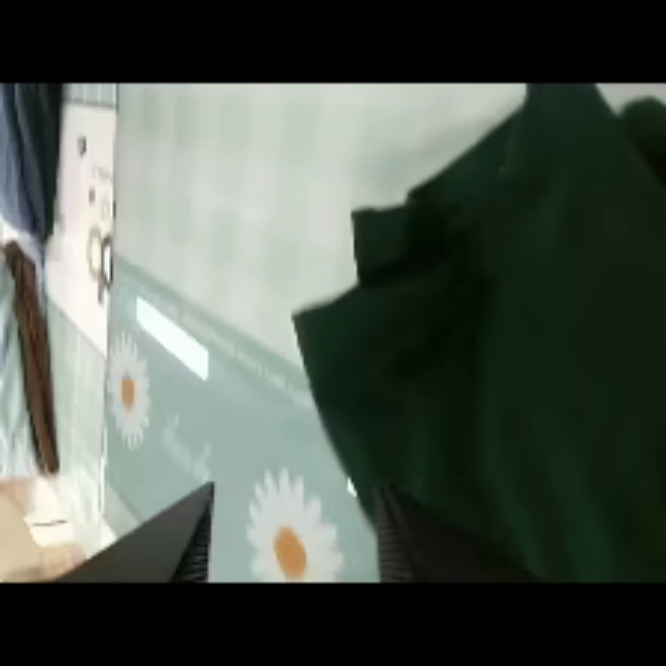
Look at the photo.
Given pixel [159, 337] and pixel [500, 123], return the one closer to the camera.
pixel [500, 123]
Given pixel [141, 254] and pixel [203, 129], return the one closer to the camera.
pixel [203, 129]
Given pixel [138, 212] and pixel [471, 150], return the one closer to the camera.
pixel [471, 150]
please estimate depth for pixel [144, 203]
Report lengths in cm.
approx. 62.5cm
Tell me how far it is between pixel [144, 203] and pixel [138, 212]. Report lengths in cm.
approx. 1.9cm
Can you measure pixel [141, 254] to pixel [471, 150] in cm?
approx. 40.9cm
